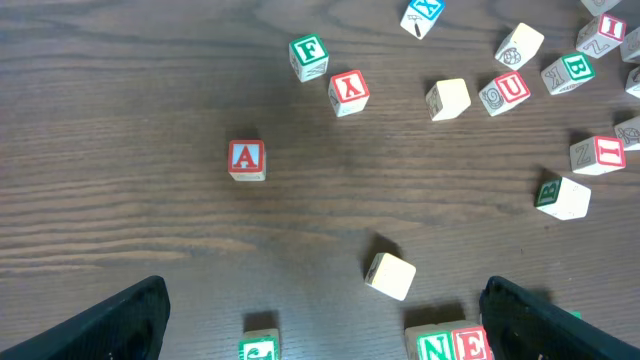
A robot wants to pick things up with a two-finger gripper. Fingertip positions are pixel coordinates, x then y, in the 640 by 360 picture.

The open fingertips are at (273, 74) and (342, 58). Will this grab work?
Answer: Yes

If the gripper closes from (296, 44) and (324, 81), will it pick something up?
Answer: Yes

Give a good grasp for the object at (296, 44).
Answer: [[284, 72], [330, 55]]

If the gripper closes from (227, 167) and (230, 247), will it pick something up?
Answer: No

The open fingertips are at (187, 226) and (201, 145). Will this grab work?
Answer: No

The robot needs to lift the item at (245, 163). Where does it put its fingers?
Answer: [[221, 164], [278, 164]]

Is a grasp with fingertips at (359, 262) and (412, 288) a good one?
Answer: Yes

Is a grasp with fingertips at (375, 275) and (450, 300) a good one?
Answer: No

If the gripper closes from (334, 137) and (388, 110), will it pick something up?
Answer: No

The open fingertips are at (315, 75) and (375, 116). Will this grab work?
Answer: No

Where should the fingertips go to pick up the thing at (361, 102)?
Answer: [[317, 108], [371, 83]]

